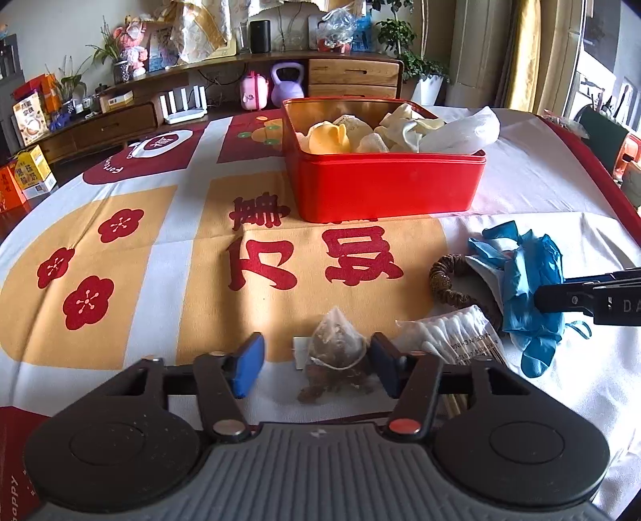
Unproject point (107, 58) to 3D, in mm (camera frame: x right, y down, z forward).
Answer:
(-1237, -1233, 1114)

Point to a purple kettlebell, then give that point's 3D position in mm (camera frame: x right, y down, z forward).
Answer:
[287,84], at (-154, -946, 1350)

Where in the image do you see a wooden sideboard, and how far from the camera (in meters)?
(353, 76), 1.336 meters

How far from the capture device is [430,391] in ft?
0.239

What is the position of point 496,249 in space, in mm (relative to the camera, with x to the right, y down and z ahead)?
(139, -13, 201)

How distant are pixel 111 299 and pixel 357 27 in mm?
1761

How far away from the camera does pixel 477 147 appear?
0.711ft

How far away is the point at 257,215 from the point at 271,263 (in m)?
0.062

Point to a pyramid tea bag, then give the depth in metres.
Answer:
(339, 353), 0.145 metres

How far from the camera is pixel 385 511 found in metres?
0.036

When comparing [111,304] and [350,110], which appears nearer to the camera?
[111,304]

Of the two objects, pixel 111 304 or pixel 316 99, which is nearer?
pixel 111 304

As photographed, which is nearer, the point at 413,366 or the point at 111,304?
the point at 413,366

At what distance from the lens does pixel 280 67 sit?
4.256 ft

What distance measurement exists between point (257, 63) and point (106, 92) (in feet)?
2.811

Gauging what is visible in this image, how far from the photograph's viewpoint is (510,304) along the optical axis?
159mm

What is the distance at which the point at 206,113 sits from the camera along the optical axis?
57.82 inches

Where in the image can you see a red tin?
(385, 188)

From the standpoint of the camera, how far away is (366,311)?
0.189m

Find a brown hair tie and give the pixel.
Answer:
(441, 281)

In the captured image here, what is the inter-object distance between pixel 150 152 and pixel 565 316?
526mm

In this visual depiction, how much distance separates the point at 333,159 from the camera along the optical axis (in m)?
0.211
